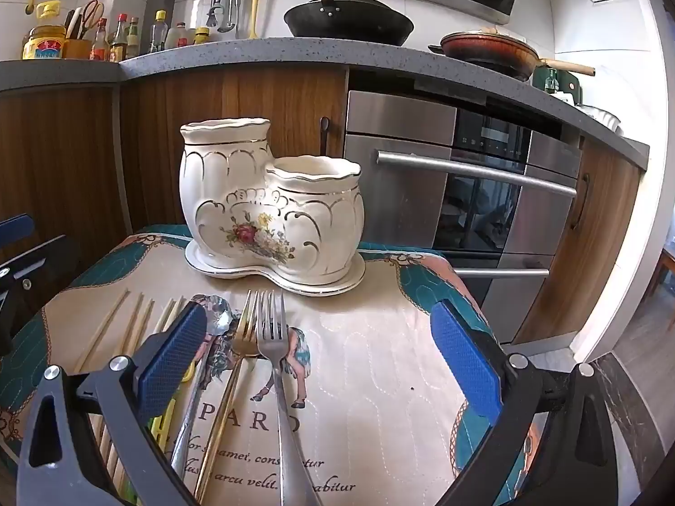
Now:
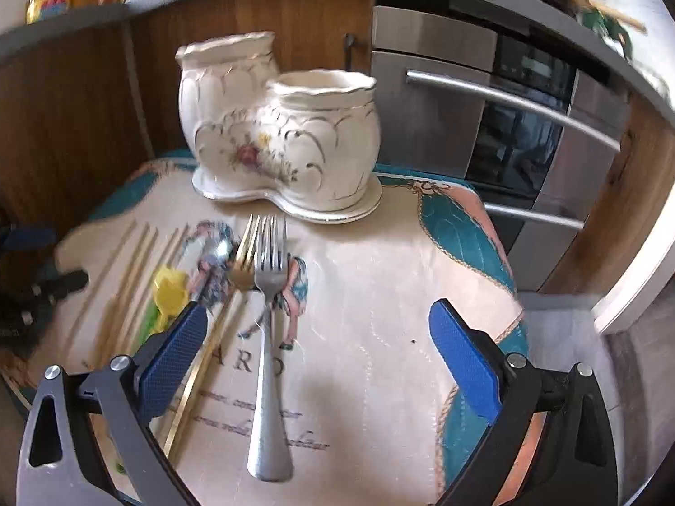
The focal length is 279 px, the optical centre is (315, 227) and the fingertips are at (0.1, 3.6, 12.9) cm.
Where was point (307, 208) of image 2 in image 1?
[300, 283]
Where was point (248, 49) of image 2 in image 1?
[250, 133]
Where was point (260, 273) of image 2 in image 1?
[262, 342]
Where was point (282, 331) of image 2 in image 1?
[292, 392]
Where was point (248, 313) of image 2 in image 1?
[256, 378]
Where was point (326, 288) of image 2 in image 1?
[326, 353]
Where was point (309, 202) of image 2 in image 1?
[302, 278]
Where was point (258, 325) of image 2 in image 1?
[268, 388]
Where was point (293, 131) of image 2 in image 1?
[293, 212]
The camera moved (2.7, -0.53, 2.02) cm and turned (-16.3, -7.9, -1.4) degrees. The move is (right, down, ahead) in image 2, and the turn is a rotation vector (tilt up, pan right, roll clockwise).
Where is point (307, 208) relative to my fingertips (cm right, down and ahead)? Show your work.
Match in image 1: (300, 283)
Lens distortion: small
With the camera's turn undone = (300, 283) rotated by (16.3, 7.9, 1.4) degrees = (338, 203)
Shift in x = 338 − 307 = 31 px
Pixels from centre = 338 − 315 = 23 px
Depth = (focal length × move right − pixels from centre × move ahead) / shift = (279 × 2.7 − 23 × 2.02) / 31 = (753.3 − 46.46) / 31 = 706.84 / 31 = 22.8 cm
Right of the camera = (x − centre x) × depth / focal length = (307 − 315) × 22.8 / 279 = -0.7 cm
Down from the camera = (y − centre y) × depth / focal length = (208 − 227) × 22.8 / 279 = -1.6 cm
From the fingertips = (right, down, depth) − fingertips = (-0.7, -1.6, 22.8) − (0.1, 3.6, 12.9) = (-0.8, -5.2, 9.9) cm
Between the fingers? no
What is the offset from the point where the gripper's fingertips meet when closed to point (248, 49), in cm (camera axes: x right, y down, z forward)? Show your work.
Match in image 1: (250, 133)
Lens distortion: too large to triangulate
Depth ≈ 16.9 cm
Right of the camera ≈ -5.0 cm
Down from the camera ≈ -13.1 cm
From the fingertips = (right, down, depth) − fingertips = (-5.0, -13.1, 16.9) − (0.1, 3.6, 12.9) = (-5.1, -16.7, 4.0) cm
Between the fingers? no
